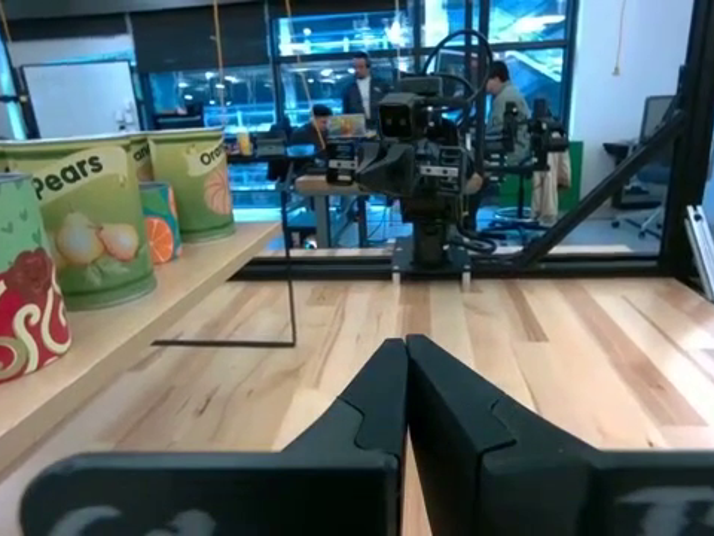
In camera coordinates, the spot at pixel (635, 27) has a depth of 421.8 centimeters.
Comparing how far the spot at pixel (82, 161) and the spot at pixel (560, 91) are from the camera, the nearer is the spot at pixel (82, 161).
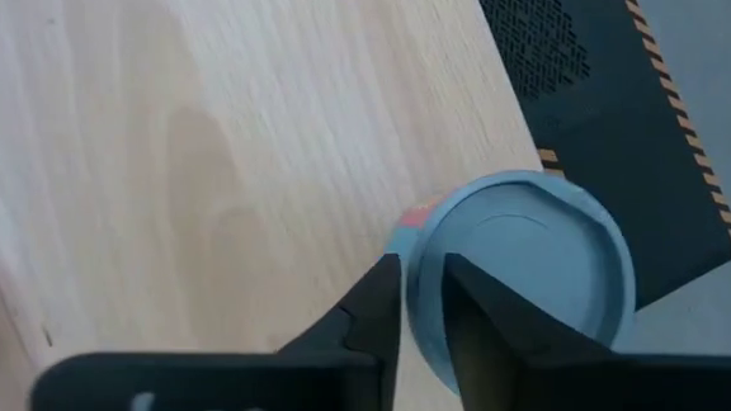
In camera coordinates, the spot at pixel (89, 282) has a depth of 15.9 centimeters.
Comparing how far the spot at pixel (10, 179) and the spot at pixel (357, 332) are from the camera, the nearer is the spot at pixel (357, 332).
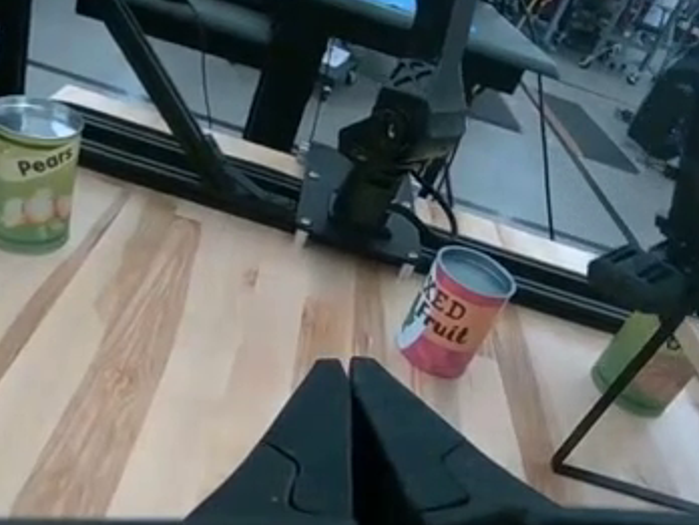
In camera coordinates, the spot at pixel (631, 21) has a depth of 488.0 centimeters.
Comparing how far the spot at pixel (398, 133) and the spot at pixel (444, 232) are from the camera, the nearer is the spot at pixel (398, 133).
